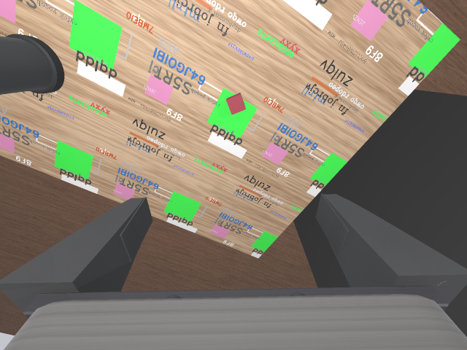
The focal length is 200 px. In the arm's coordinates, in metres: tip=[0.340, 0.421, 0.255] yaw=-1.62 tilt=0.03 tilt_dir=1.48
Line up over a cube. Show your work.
Cube: at (236, 103)
Going straight down, the gripper lands at: (236, 110)
Gap right in the picture ≈ -0.001 m
Gap up in the picture ≈ 0.011 m
Picture right, in the arm's axes = (cos(yaw), sin(yaw)) = (cos(-1.62), sin(-1.62)) = (-0.049, -0.999)
Picture up, in the arm's axes = (-sin(yaw), cos(yaw)) = (0.999, -0.049)
Move = gap right × picture right + gap up × picture up = -0.001 × (-0.049, -0.999) + 0.011 × (0.999, -0.049) = (0.011, 0.000) m
Goal = tip + move = (0.340, 0.421) + (0.011, 0.000) = (0.351, 0.421) m
Distance to move = √(0.011² + 0.000²) = 0.011 m
Lined up already (within 0.02 m)? 0.011 < 0.02, so yes
